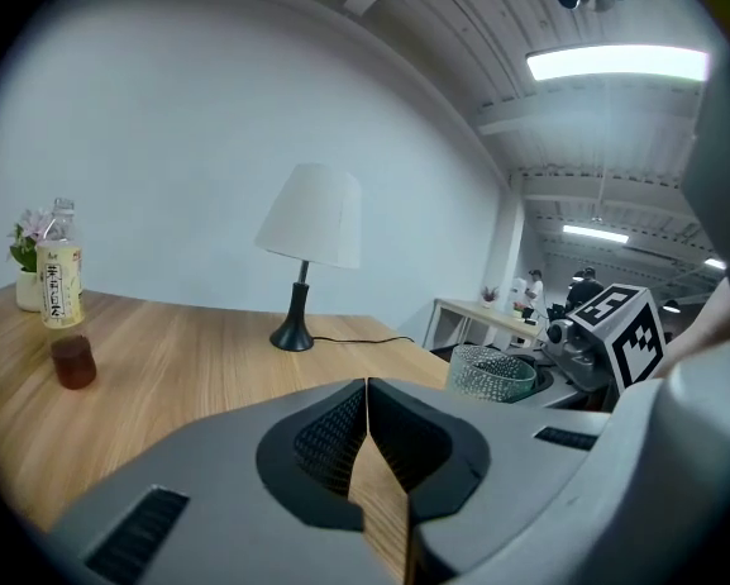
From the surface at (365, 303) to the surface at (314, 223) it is 119.9 cm.
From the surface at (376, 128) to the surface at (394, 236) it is 80.5 cm.
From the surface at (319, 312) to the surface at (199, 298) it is 74.0 cm.
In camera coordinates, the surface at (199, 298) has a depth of 86.7 cm.
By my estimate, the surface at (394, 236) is 140.9 cm from the camera.
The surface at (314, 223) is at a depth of 27.7 cm.
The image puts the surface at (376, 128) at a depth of 104.4 cm.
